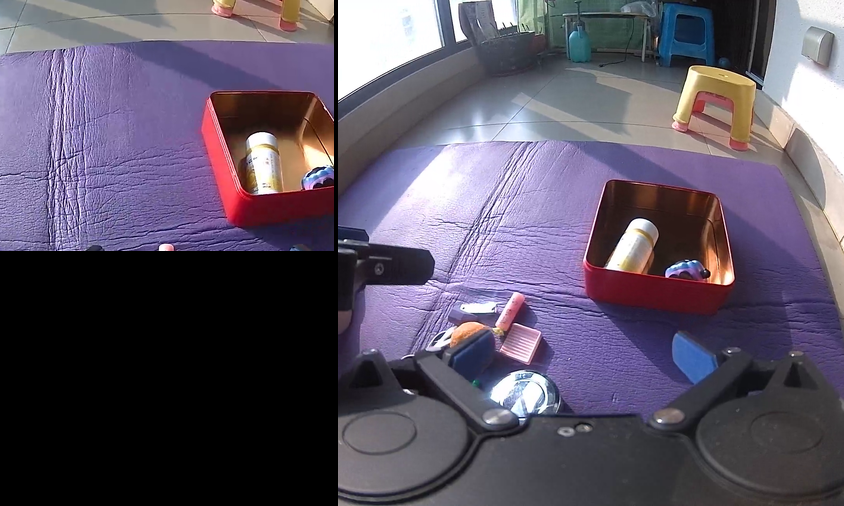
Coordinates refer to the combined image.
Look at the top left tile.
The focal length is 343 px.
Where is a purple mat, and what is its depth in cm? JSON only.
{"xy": [18, 147], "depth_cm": 45.5}
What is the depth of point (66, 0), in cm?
81.5
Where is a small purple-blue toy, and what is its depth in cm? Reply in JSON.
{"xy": [322, 179], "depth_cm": 40.8}
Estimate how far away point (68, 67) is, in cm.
58.3
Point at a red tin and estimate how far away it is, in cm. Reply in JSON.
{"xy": [287, 202], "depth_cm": 39.3}
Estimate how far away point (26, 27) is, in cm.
70.9
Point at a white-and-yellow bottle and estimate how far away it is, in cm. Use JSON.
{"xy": [264, 163], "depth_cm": 41.8}
